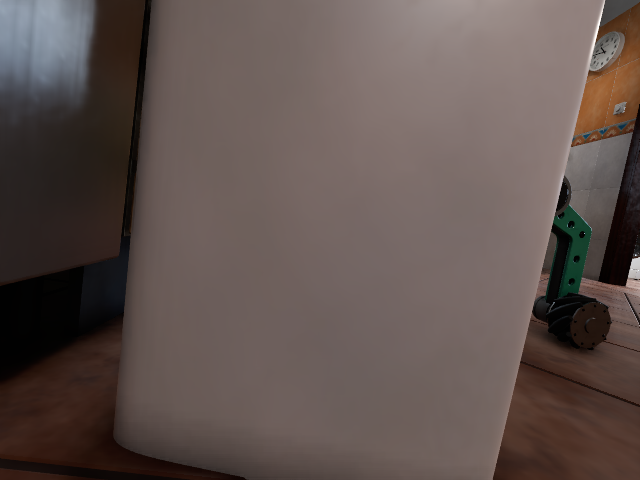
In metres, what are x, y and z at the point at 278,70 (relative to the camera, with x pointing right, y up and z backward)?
(-0.026, 0.106, -0.197)

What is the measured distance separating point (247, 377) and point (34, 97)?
0.825ft

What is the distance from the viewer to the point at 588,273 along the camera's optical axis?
2.595 metres

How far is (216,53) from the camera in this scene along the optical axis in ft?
0.654

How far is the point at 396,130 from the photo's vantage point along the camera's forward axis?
0.195 metres

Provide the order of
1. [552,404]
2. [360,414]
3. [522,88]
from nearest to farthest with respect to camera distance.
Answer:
[522,88], [360,414], [552,404]

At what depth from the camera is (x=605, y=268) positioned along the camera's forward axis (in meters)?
2.445

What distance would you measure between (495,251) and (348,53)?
0.502 ft

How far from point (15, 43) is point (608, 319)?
0.946m

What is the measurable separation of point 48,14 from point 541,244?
1.239 feet

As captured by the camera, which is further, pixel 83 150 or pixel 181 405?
pixel 83 150

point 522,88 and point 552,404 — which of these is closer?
point 522,88

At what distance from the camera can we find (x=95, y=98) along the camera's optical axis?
0.288 metres

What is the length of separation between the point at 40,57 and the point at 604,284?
311.5 centimetres

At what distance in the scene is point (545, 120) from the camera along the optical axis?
191mm

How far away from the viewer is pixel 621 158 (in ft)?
8.081

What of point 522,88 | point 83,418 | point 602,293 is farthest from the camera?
point 602,293

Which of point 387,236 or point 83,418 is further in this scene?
point 83,418

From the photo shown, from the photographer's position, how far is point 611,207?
2484 mm

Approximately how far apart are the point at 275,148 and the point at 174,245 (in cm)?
9.4

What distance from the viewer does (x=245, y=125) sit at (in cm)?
20.2

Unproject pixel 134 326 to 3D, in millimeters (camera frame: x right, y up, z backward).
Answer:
(-131, -61, -223)

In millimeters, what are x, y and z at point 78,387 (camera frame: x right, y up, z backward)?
(-221, -135, -289)
